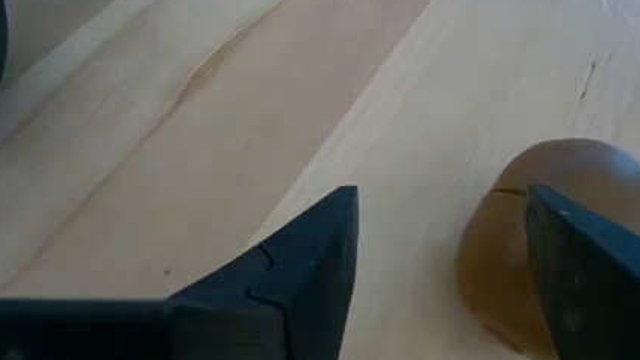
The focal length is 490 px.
Find the offset of the kiwi at (500, 263) from the fingertip point, expressed in the gripper frame. Right by 19 mm, then down by 21 mm, then forward by 10 mm
